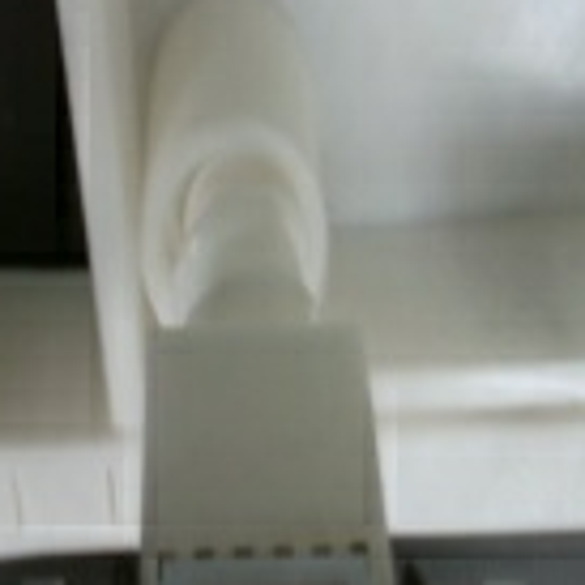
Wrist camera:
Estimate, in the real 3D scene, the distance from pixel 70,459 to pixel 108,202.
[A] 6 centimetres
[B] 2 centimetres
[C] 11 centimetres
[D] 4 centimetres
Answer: [D]
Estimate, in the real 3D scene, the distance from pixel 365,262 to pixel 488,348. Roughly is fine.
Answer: 3 centimetres
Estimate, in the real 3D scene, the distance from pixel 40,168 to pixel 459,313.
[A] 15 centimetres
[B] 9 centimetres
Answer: [B]
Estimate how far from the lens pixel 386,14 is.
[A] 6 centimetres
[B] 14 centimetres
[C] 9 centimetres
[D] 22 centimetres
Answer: [B]
